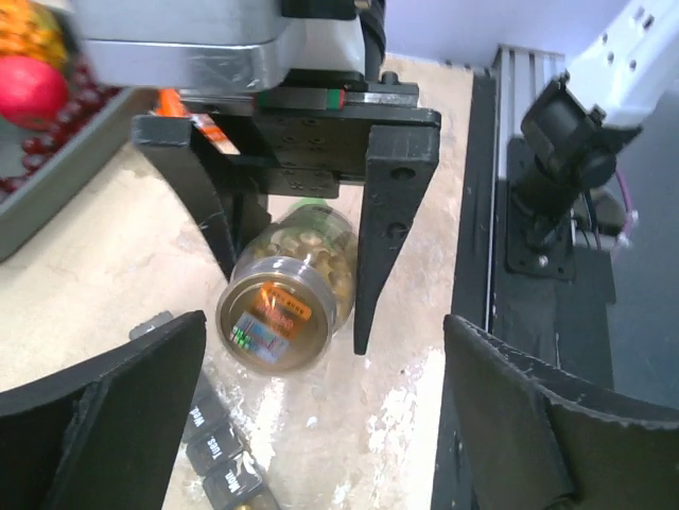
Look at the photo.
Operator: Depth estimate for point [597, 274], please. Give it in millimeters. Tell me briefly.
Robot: The depth of point [597, 274] is 431 millimeters.
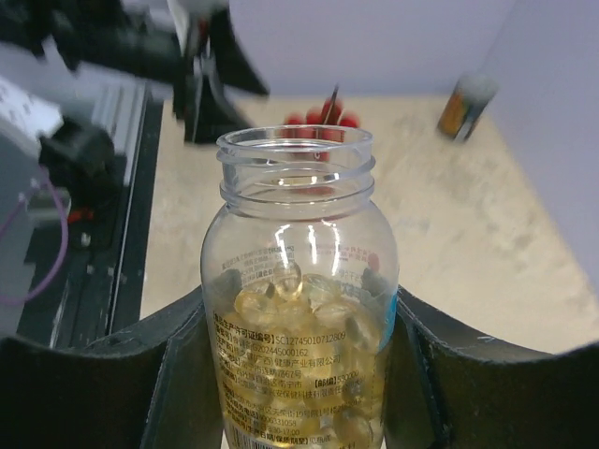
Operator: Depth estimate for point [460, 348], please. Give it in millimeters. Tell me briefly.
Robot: The depth of point [460, 348] is 70 millimeters.
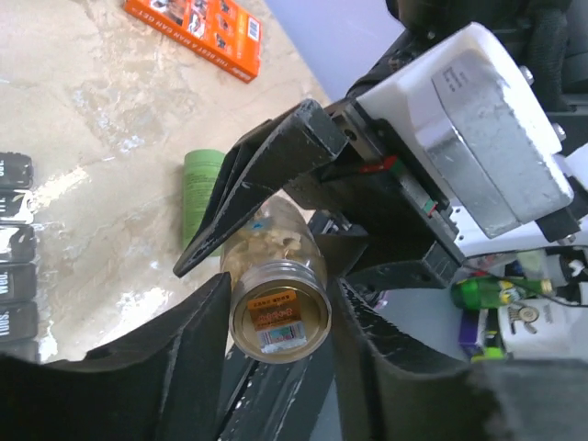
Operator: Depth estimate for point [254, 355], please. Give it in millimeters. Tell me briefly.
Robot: The depth of point [254, 355] is 141 millimeters.
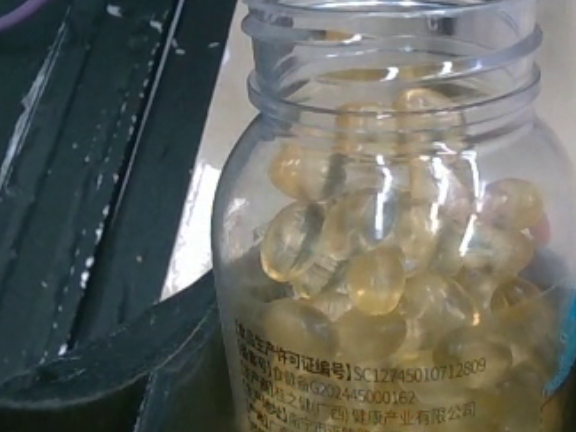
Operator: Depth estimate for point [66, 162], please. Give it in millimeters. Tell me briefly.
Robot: The depth of point [66, 162] is 437 millimeters.
